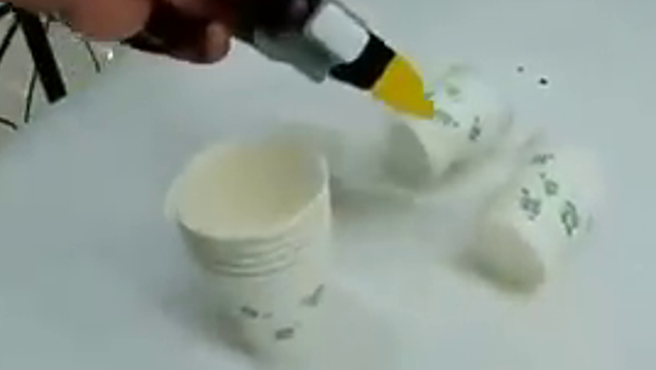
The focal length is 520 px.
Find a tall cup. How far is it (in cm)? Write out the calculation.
Pixel: (248, 207)
Endpoints: (190, 250), (329, 238)
Span in pixels = √((329 - 190)² + (250 - 238)²) = 140 px
Real span ≈ 6.3 cm
Distance = focal length × real span / span in pixels = 520 × 6.3 / 140 = 23.4 cm
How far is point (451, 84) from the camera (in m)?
0.377
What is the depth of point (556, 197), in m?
0.277
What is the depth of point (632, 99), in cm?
46.4
